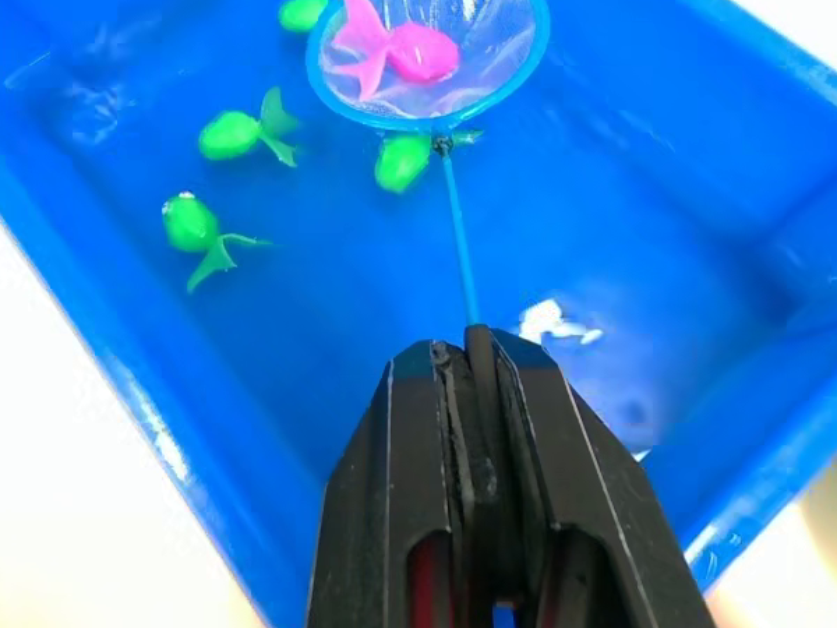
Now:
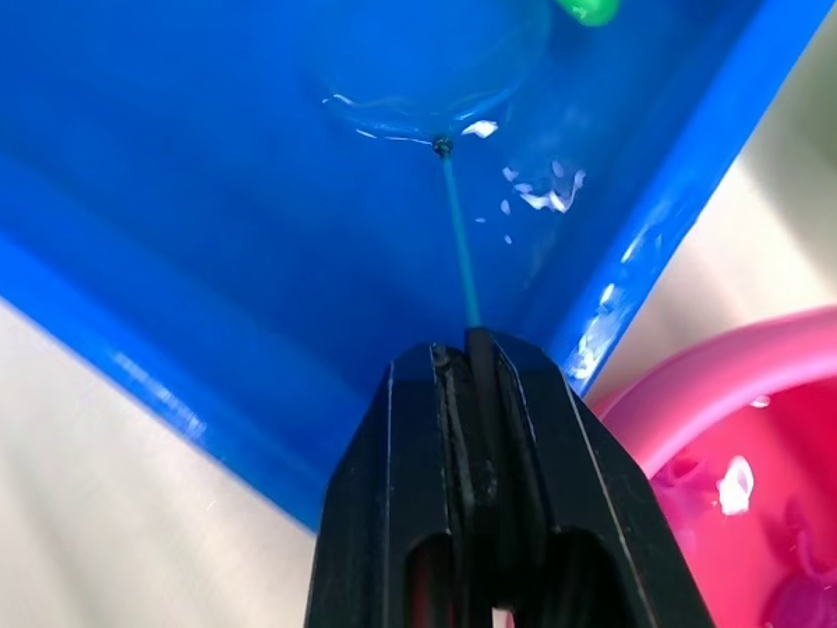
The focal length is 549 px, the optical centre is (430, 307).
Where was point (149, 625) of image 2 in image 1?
out of view
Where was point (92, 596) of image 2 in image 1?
out of view
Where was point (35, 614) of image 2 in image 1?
out of view
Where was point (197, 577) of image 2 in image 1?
out of view
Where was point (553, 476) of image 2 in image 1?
on the gripper
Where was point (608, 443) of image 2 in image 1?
on the gripper
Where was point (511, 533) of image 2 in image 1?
on the gripper
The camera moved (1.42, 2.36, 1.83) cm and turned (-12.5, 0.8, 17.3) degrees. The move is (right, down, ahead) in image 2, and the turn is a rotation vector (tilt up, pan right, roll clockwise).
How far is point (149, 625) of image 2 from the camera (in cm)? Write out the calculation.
In image 1: out of view, so can't triangulate
Depth by eye ≈ 17.1 cm
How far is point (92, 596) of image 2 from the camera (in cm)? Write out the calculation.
In image 1: out of view, so can't triangulate
Depth by eye ≈ 17.2 cm
